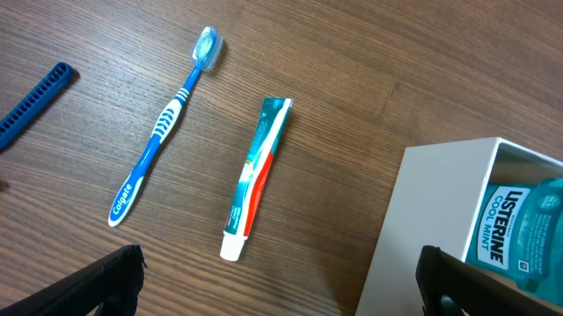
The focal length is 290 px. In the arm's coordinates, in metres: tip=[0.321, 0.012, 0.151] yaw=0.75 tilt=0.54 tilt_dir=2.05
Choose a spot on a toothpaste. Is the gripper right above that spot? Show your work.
Toothpaste: at (276, 106)
Spot straight below the gripper: (253, 209)
Gap right in the image ~ 0.018 m
Gap up in the image ~ 0.087 m
Image right, in the arm's axes = (cos(yaw), sin(yaw)) = (cos(0.75), sin(0.75)) = (0.732, 0.682)
Image up, in the arm's axes = (-sin(yaw), cos(yaw)) = (-0.682, 0.732)
Move = gap right * image right + gap up * image up = 0.018 * (0.732, 0.682) + 0.087 * (-0.682, 0.732) = (-0.046, 0.076) m
New position = tip + move = (0.321, 0.012) + (-0.046, 0.076) = (0.275, 0.088) m
Distance to move = sqrt((-0.046)**2 + 0.076**2) = 0.089 m
Lined up (within 0.02 m)? 0.089 >= 0.02, so no
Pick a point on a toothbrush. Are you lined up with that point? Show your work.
Toothbrush: at (208, 45)
Spot straight below the gripper: (253, 209)
Gap right in the image ~ -0.040 m
Gap up in the image ~ 0.134 m
Image right, in the arm's axes = (cos(yaw), sin(yaw)) = (cos(0.75), sin(0.75)) = (0.732, 0.682)
Image up, in the arm's axes = (-sin(yaw), cos(yaw)) = (-0.682, 0.732)
Move = gap right * image right + gap up * image up = -0.040 * (0.732, 0.682) + 0.134 * (-0.682, 0.732) = (-0.121, 0.071) m
New position = tip + move = (0.321, 0.012) + (-0.121, 0.071) = (0.200, 0.083) m
Distance to move = sqrt((-0.121)**2 + 0.071**2) = 0.140 m
Lined up (within 0.02 m)? 0.140 >= 0.02, so no
